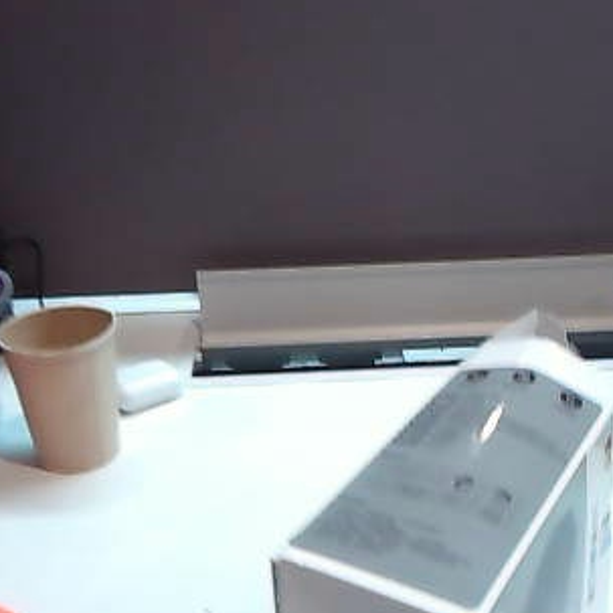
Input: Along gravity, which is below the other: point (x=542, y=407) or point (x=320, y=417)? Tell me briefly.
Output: Of point (x=542, y=407) and point (x=320, y=417), point (x=320, y=417) is lower.
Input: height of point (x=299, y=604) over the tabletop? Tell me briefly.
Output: Point (x=299, y=604) is 105 mm above the tabletop.
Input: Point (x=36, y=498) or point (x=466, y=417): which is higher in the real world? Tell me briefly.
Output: The one that's higher is point (x=466, y=417).
